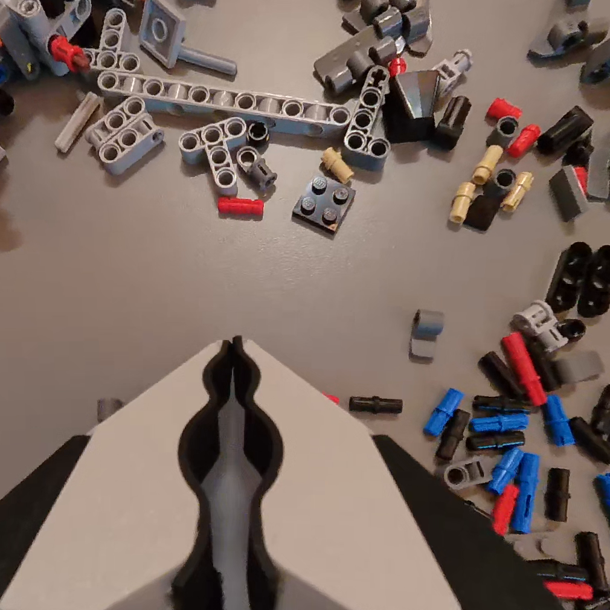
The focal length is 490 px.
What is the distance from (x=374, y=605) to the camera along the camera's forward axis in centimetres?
6.1

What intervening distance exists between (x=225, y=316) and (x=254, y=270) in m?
0.018

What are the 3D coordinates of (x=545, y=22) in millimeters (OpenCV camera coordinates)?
(79, -94, 203)

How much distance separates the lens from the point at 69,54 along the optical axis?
0.164 m

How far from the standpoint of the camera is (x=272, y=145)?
7.18 inches

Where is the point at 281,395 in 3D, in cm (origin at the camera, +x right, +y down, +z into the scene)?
(-0.6, 2.0, 10.4)

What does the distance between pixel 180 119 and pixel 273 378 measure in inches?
4.50

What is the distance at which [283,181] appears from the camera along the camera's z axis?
0.179 m

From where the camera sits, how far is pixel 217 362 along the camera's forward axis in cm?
11.7

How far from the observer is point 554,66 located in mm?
199

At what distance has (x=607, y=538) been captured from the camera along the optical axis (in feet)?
0.509

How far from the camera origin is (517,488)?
153mm
